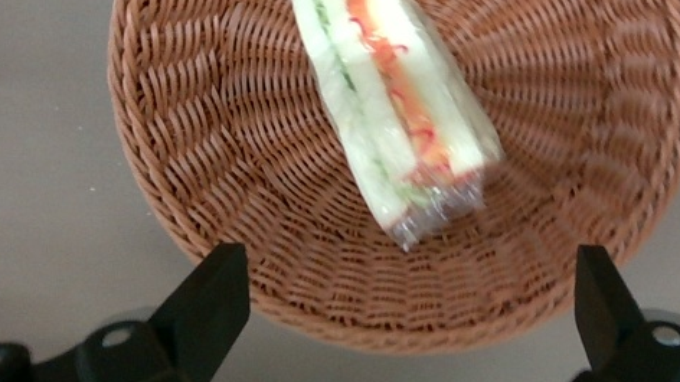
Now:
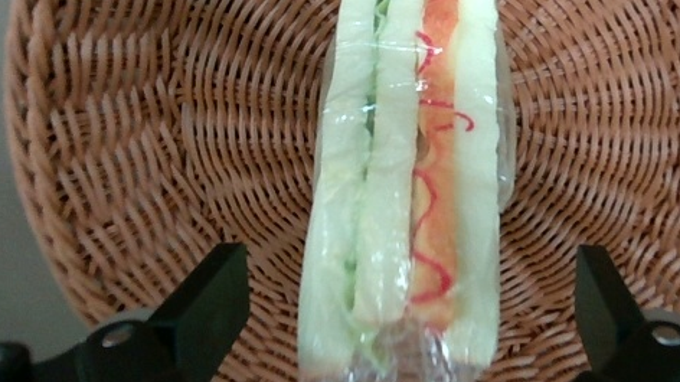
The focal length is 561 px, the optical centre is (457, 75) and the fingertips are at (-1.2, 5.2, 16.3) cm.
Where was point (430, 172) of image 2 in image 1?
[396, 88]
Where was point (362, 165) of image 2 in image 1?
[356, 108]
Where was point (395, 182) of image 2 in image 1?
[380, 104]
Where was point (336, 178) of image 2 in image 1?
[344, 122]
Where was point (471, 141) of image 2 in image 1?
[410, 58]
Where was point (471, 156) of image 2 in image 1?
[414, 65]
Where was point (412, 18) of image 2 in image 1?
[342, 13]
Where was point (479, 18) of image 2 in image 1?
out of view
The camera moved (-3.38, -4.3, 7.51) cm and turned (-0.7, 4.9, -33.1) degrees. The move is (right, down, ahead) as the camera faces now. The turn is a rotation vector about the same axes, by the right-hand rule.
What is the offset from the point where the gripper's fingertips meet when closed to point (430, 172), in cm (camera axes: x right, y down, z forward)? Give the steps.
Same point in image 1: (396, 88)
Lens distortion: small
Corrected for the turn = (396, 88) rotated by (0.7, -4.9, 33.1) degrees = (354, 32)
Parallax in y = 32 − 172 = -140 px
Pixels from centre = 32 − 75 = -43 px
Depth = (focal length × move down − pixels from centre × move ahead) ÷ parallax = (561 × (-4.3) − (-43) × 7.51) ÷ (-140) = (-2412.3 − (-322.93)) ÷ (-140) = -2089.37 ÷ (-140) = 14.9 cm
Right of the camera = (x − centre x) × depth ÷ focal length = (430 − 457) × 14.9 ÷ 561 = -0.7 cm
Down from the camera = (y − centre y) × depth ÷ focal length = (172 − 75) × 14.9 ÷ 561 = 2.6 cm
From the fingertips = (right, down, depth) − fingertips = (-0.7, 2.6, 14.9) − (-1.2, 5.2, 16.3) = (0.5, -2.6, -1.4) cm
Between the fingers? no
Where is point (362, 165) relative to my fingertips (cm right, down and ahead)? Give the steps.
Same point in image 1: (356, 108)
Lens distortion: small
Corrected for the turn = (356, 108) rotated by (0.7, -4.9, 33.1) degrees = (308, 27)
Parallax in y = 27 − 165 = -138 px
Pixels from centre = 27 − 75 = -48 px
Depth = (focal length × move down − pixels from centre × move ahead) ÷ parallax = (561 × (-4.3) − (-48) × 7.51) ÷ (-138) = (-2412.3 − (-360.48)) ÷ (-138) = -2051.82 ÷ (-138) = 14.9 cm
Right of the camera = (x − centre x) × depth ÷ focal length = (362 − 457) × 14.9 ÷ 561 = -2.5 cm
Down from the camera = (y − centre y) × depth ÷ focal length = (165 − 75) × 14.9 ÷ 561 = 2.4 cm
From the fingertips = (right, down, depth) − fingertips = (-2.5, 2.4, 14.9) − (-1.2, 5.2, 16.3) = (-1.3, -2.8, -1.4) cm
Between the fingers? no
